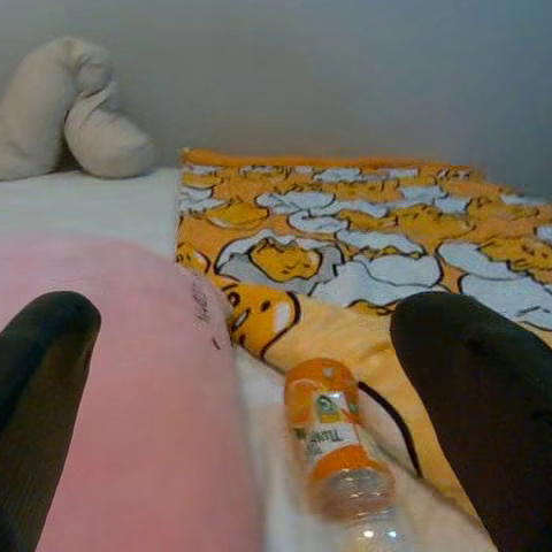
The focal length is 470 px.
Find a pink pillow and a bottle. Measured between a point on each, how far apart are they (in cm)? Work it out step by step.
Pink pillow: at (156, 477), depth ≈ 18.8 cm
Bottle: at (351, 482), depth ≈ 28.1 cm
Difference across the image ≈ 11.5 cm
Depth difference = 28.1 - 18.8 = 9.3 cm
Total distance = √(difference across the image² + depth difference²) = √(11.5² + 9.3²) = 14.8 cm
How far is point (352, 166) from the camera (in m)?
1.192
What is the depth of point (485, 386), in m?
0.074
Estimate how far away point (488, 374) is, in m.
0.073
